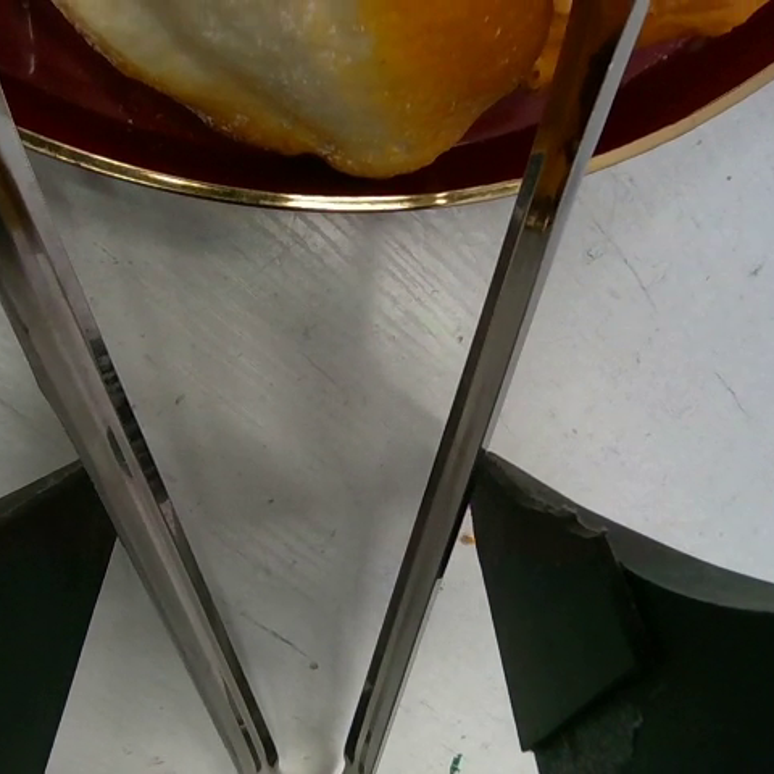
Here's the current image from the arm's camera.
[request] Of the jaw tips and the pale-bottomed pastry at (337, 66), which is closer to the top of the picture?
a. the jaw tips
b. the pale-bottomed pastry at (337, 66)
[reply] b
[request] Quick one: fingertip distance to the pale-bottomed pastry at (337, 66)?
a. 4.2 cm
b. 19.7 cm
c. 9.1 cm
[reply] c
